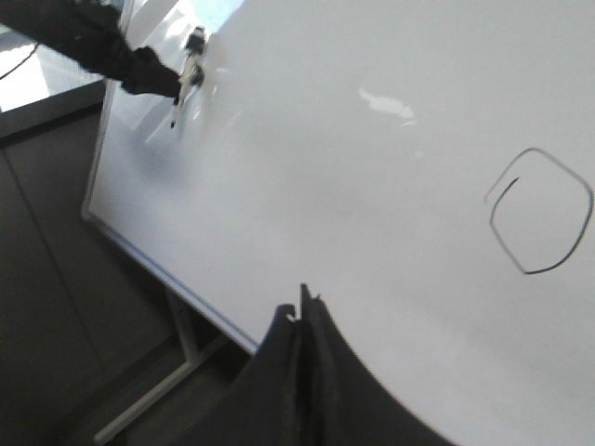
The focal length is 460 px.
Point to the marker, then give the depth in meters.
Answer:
[187, 75], 0.630 meters

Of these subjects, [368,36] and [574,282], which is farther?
[368,36]

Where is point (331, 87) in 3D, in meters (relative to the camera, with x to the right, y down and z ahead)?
(0.041, -0.137, 0.504)

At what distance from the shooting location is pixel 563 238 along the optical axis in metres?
0.37

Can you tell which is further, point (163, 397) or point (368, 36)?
point (163, 397)

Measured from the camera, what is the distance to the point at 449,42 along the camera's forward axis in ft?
1.40

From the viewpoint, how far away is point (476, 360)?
0.41 m

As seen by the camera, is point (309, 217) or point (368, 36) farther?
point (309, 217)

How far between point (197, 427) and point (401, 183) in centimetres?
41.1

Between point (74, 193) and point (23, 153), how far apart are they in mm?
130

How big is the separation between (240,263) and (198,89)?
24.9cm

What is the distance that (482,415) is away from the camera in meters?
0.40

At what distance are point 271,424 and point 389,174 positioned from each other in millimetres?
414

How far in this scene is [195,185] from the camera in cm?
64.4

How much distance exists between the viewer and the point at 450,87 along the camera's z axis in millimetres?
425

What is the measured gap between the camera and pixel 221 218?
61.3cm

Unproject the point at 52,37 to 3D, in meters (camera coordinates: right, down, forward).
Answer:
(-0.246, -0.177, 0.469)

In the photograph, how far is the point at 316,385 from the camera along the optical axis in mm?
82
